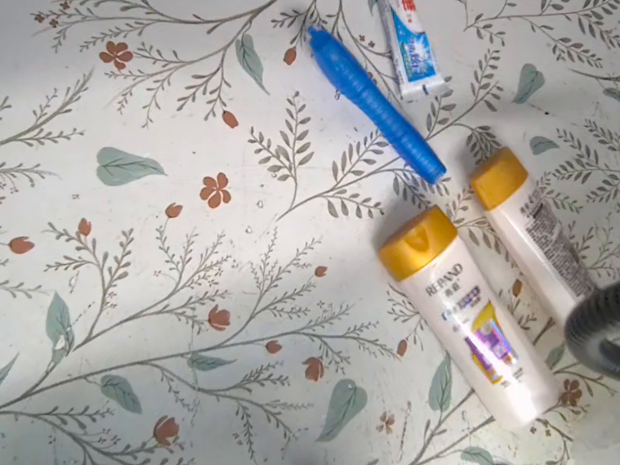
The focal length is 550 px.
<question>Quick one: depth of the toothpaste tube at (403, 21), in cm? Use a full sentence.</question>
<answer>From the lens, the toothpaste tube at (403, 21) is about 31.0 centimetres away.</answer>
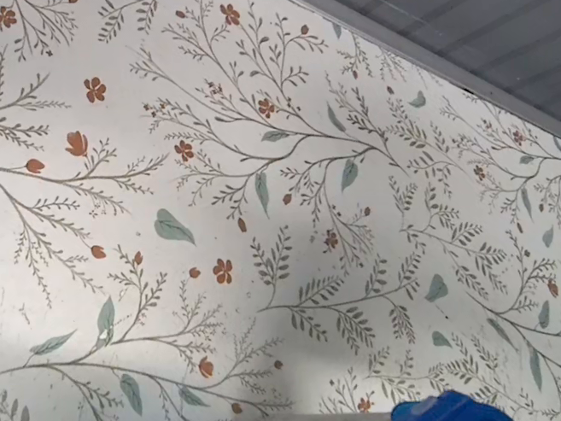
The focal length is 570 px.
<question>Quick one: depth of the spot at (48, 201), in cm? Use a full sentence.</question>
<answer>From the lens, the spot at (48, 201) is about 31.5 centimetres away.</answer>
